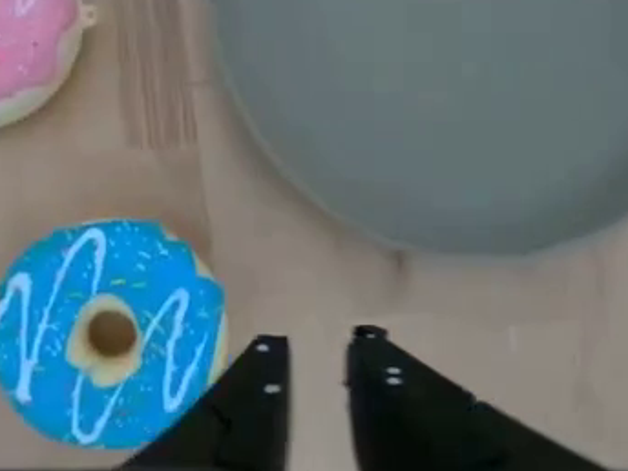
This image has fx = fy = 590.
Operator: Depth to the spot at pixel <329, 313>, please.
Robot: About 9.2 inches.
Operator: Give the pixel coordinates of a blue donut.
Robot: <108, 336>
